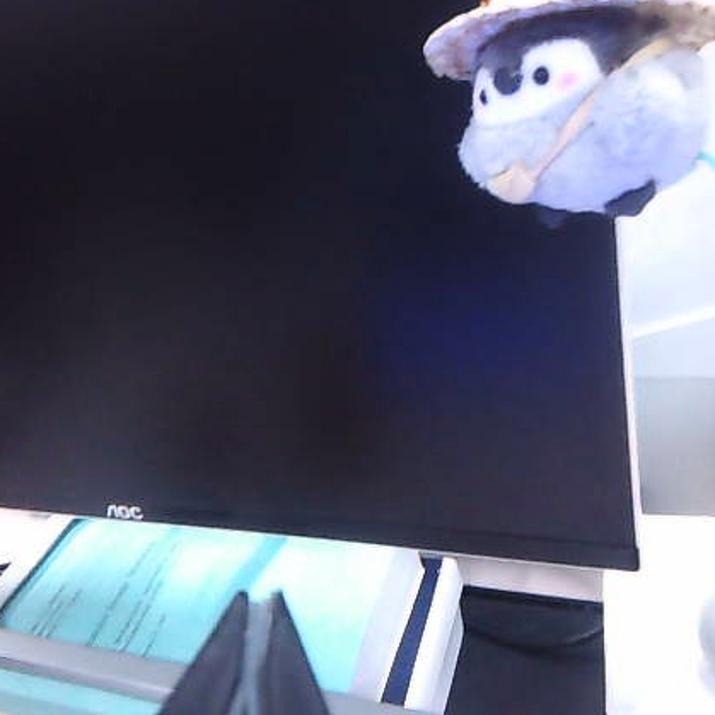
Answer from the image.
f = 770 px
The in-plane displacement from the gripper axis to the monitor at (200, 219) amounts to 4.8 cm to the left and 5.2 cm down.
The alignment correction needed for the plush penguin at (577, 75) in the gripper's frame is 6.3 cm to the right and 3.2 cm up.
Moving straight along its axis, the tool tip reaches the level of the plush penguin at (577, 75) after 12.0 cm.
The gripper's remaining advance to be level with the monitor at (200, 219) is 21.9 cm.
